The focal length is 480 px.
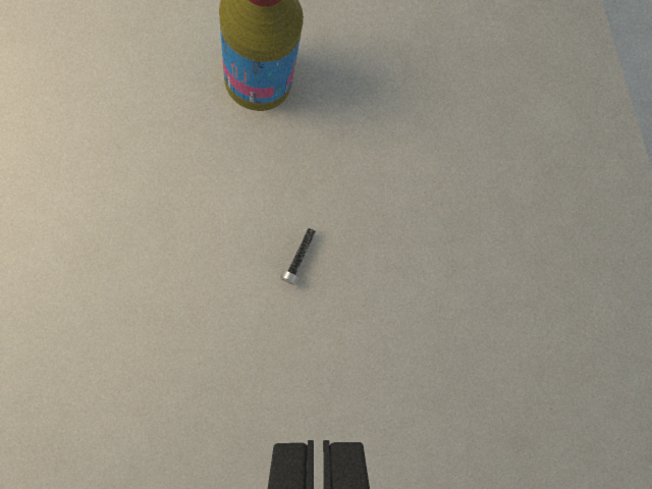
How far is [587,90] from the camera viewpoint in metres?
0.50

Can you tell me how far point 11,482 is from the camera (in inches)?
13.54

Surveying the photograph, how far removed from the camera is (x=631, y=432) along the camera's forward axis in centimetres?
43.1

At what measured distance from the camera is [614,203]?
1.559 feet

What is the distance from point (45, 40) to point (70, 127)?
0.08 metres

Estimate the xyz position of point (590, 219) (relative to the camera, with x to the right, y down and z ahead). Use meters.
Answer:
(0.259, -0.024, 0.467)

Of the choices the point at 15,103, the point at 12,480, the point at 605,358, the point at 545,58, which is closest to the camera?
the point at 12,480

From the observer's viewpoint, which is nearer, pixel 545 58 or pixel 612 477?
pixel 612 477

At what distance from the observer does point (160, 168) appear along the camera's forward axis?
15.99 inches

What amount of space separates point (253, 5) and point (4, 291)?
28.4cm

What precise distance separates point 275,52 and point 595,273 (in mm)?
357

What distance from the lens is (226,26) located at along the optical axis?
0.34 meters

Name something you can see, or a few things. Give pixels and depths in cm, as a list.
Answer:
- bolt (297, 259): 39.9 cm
- bottle (260, 50): 34.2 cm

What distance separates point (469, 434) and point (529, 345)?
97mm

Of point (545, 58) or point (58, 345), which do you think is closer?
point (58, 345)

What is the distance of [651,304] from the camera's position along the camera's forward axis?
1.509 feet

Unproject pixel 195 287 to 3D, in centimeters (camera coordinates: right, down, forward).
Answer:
(-10.8, 3.6, 39.2)

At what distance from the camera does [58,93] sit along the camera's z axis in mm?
404
